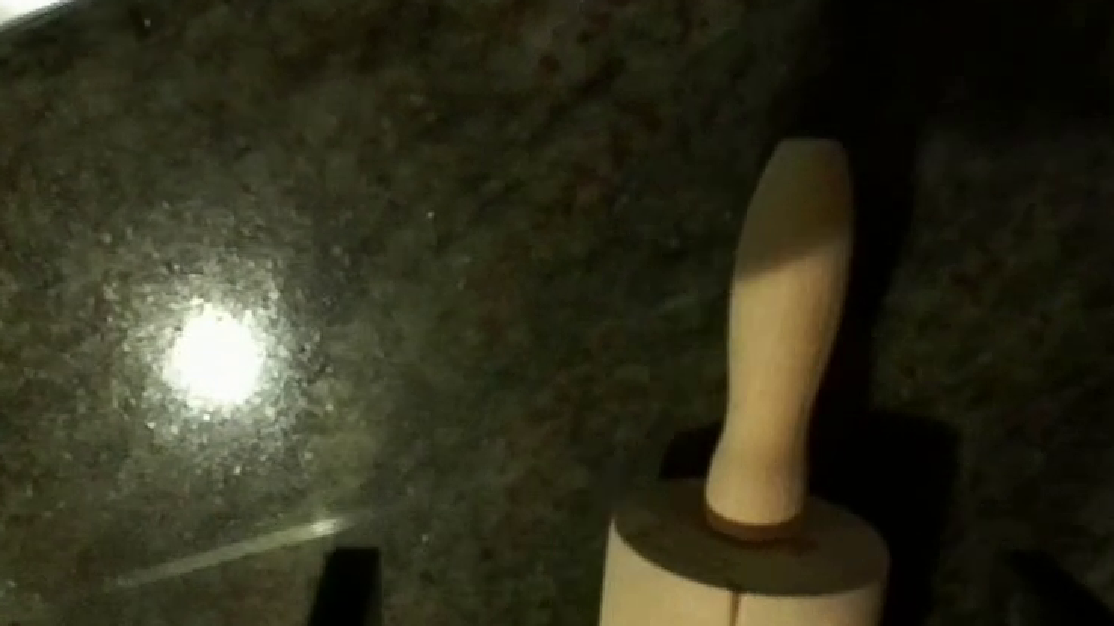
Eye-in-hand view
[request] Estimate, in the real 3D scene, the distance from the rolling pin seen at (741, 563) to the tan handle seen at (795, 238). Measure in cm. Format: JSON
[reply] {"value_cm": 7.2}
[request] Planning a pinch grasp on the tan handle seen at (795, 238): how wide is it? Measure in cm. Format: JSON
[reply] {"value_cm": 2.2}
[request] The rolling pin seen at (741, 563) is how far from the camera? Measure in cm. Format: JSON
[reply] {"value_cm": 24.3}
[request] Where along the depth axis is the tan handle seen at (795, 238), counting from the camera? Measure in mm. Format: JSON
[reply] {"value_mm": 240}
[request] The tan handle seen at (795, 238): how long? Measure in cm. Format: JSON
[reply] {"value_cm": 9.0}
